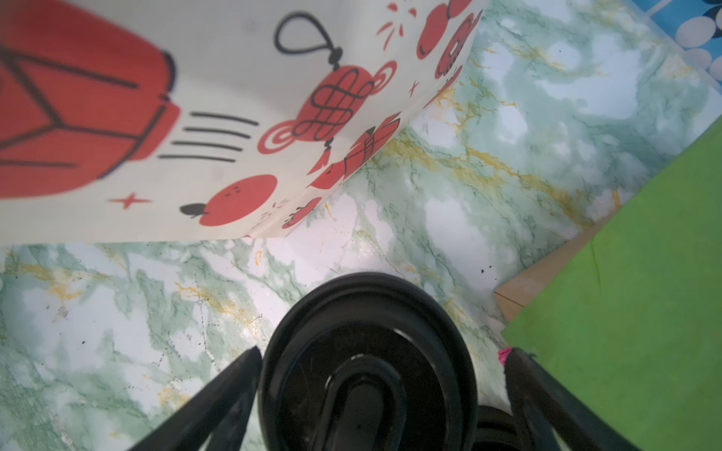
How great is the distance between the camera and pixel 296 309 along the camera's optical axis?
0.340 feet

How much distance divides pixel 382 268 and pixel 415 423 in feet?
0.422

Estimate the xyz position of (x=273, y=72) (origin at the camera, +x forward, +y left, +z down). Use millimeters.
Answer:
(66, 28, -36)

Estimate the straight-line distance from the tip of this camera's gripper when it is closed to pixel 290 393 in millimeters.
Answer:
34

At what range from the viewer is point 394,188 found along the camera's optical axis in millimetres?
219

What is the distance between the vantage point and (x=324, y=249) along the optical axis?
0.217m

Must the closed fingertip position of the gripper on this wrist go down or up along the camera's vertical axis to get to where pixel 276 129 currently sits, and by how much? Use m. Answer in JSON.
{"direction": "up", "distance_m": 0.079}

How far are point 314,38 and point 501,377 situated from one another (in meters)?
0.242

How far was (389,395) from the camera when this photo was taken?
8.8cm

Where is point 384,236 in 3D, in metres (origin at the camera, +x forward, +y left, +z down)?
(0.216, -0.004, 0.015)

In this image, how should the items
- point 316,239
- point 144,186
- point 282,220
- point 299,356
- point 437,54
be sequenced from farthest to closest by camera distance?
point 316,239, point 282,220, point 437,54, point 299,356, point 144,186

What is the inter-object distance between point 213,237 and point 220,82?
0.094 metres

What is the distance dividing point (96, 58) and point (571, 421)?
0.120m

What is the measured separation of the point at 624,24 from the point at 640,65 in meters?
0.038

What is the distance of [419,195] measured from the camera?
0.218 meters

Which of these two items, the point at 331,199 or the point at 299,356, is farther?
the point at 331,199

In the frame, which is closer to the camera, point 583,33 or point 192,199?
point 192,199

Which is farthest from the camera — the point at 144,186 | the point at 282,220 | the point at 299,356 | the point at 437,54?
the point at 282,220

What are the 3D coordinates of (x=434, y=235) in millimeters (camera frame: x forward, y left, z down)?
(214, -46, 13)

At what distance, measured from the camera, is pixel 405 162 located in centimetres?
22.1

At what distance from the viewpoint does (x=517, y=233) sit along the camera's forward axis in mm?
212

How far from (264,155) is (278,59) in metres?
0.039

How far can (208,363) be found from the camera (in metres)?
0.213

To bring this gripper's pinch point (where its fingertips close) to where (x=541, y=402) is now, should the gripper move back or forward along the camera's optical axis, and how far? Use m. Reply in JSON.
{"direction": "back", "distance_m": 0.021}

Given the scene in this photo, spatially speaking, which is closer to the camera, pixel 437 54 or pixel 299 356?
pixel 299 356

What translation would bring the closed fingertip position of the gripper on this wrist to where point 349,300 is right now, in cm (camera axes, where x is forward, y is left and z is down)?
(0.4, 1.1, -2.0)

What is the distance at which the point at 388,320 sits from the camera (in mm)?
92
